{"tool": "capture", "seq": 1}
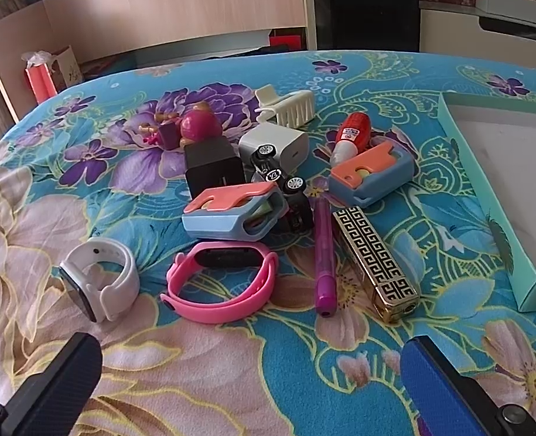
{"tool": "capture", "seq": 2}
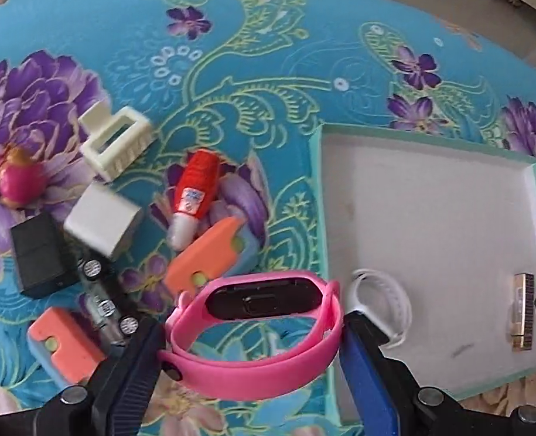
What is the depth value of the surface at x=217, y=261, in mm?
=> ~242 millimeters
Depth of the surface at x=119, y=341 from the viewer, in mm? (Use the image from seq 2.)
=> ~203 millimeters
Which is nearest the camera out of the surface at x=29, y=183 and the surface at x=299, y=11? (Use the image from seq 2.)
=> the surface at x=29, y=183
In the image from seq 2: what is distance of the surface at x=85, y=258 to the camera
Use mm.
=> ~212 millimeters
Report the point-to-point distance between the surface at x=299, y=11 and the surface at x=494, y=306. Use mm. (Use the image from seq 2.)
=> ~357 millimeters
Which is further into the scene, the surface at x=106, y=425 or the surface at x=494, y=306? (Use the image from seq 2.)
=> the surface at x=494, y=306
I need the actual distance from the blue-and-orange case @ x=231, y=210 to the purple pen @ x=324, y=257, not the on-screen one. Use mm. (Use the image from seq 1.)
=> ~59 millimeters
